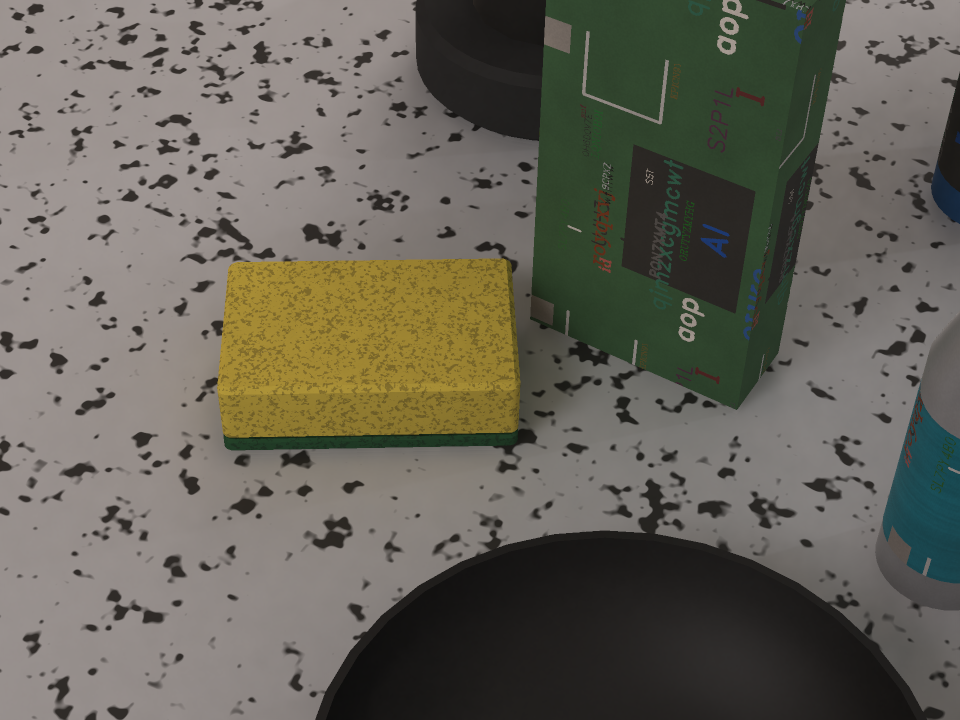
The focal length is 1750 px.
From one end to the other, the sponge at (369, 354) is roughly 10.7 cm.
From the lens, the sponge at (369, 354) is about 63.4 cm away.
